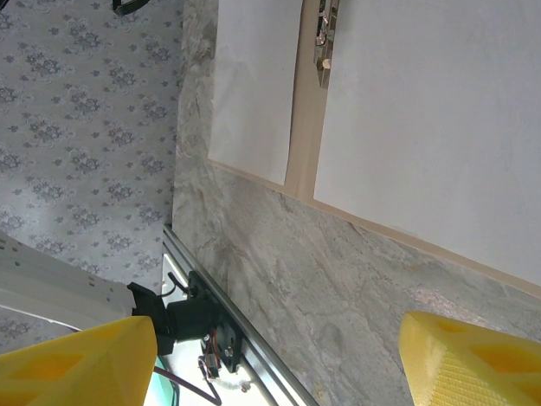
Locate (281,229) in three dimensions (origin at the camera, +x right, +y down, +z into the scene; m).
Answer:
(0.012, 0.029, 0.366)

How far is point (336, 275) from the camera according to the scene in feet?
0.962

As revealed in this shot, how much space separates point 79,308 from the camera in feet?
1.271

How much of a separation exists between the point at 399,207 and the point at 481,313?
81 mm

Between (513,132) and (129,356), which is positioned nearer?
(129,356)

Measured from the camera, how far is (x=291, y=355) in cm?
35.7

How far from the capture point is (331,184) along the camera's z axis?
29.2cm

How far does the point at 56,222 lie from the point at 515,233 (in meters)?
0.744

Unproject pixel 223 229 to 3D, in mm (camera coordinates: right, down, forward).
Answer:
(-68, 39, 495)

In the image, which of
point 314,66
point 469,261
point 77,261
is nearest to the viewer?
point 469,261

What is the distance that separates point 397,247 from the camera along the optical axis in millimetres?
238

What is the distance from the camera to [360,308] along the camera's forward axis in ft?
0.887

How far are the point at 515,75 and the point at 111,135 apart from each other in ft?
2.232

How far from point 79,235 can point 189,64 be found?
414mm

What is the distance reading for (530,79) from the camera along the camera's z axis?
0.541 ft

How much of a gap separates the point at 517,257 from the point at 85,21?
2.388ft

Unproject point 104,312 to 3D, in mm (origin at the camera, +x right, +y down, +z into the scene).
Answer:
(-199, 132, 404)

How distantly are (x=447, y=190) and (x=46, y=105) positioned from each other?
679 millimetres

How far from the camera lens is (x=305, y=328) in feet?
1.096

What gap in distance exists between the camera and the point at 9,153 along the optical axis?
60.3 centimetres

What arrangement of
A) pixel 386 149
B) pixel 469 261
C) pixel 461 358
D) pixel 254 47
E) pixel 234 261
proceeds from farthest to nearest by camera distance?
1. pixel 234 261
2. pixel 254 47
3. pixel 386 149
4. pixel 469 261
5. pixel 461 358

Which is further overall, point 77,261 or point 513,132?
point 77,261

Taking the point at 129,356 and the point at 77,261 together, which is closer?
the point at 129,356
